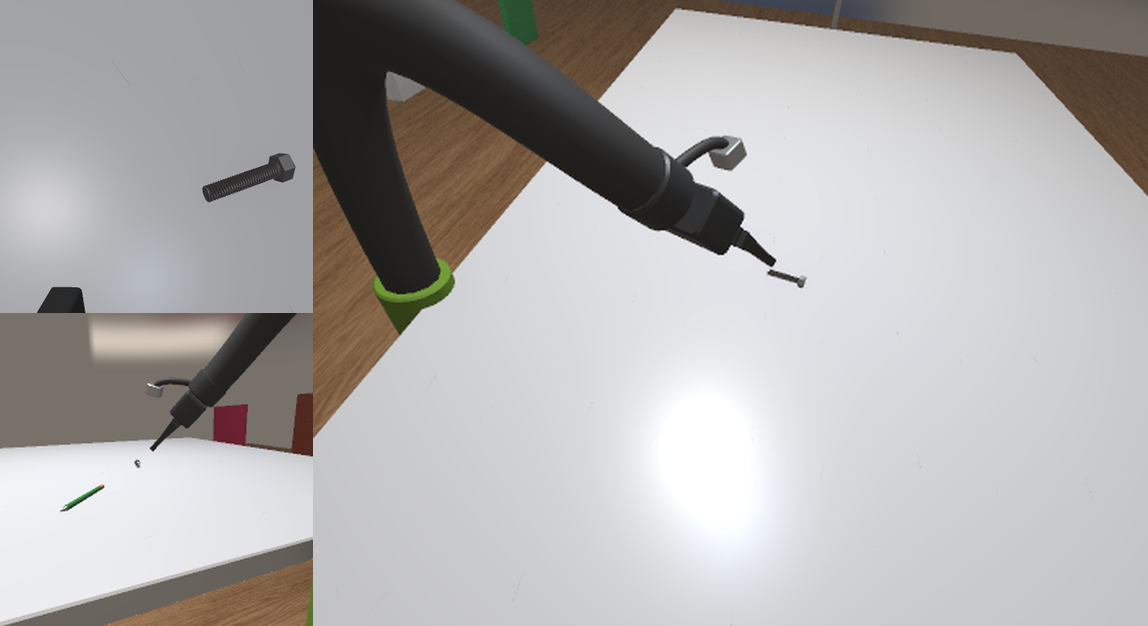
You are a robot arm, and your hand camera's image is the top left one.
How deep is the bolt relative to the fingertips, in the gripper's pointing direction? Something like 10.2 centimetres.
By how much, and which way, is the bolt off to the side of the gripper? 3.3 centimetres to the right, more or less.
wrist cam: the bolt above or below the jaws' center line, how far Looks like 0.5 centimetres up.
